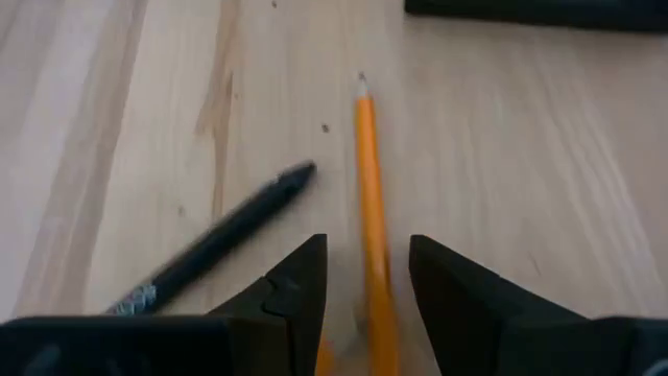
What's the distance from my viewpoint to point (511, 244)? Approx. 10.7 centimetres
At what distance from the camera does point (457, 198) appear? Approx. 11.4 centimetres
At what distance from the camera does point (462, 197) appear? Approx. 11.4 centimetres
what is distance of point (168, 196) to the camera Approx. 12.7 centimetres
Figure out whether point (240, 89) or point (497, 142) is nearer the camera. Point (497, 142)
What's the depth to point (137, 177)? Approx. 13.2 centimetres
